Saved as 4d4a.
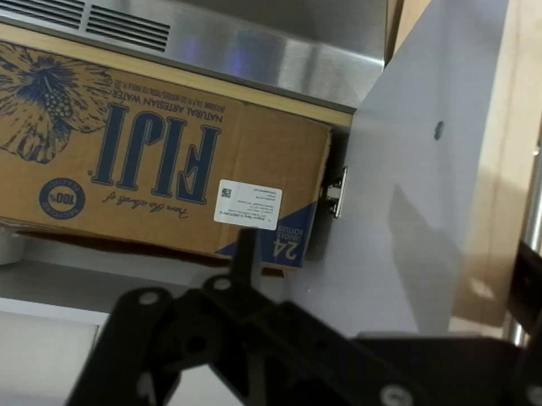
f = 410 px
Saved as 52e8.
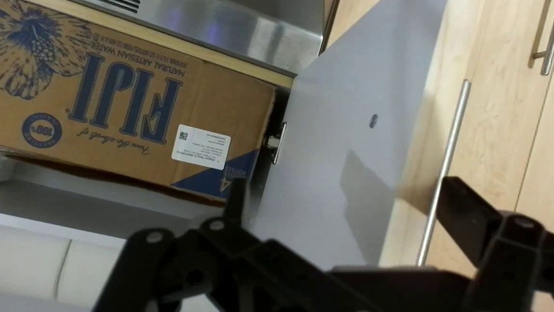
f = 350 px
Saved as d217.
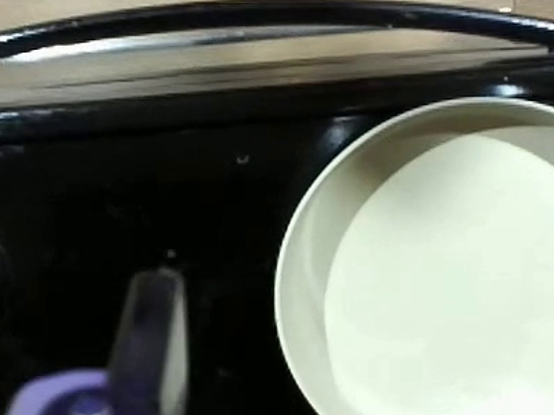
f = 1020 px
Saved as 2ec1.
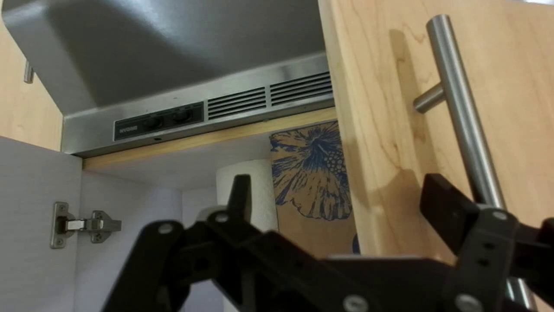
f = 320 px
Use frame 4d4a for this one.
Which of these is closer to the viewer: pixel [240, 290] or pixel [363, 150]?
pixel [240, 290]

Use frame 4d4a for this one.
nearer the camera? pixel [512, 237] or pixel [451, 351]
pixel [451, 351]

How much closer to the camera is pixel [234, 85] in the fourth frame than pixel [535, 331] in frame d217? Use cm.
34.0

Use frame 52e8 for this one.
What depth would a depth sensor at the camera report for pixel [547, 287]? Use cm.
11.4

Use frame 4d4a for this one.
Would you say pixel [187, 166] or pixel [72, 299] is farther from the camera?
pixel [72, 299]

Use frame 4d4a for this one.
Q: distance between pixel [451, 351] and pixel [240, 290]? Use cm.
5.5

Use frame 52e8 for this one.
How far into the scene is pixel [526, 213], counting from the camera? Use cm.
60.1

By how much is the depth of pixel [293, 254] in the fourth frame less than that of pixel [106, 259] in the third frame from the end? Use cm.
51.0

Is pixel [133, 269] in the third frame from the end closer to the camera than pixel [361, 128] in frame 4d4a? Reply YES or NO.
YES.

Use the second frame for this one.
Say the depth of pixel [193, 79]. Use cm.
50.3

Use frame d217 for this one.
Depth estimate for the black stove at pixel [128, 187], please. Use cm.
76.8

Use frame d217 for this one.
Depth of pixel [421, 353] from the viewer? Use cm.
77.6

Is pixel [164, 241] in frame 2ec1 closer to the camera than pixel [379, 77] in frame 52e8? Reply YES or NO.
YES.

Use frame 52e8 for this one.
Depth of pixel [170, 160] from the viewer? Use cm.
50.1

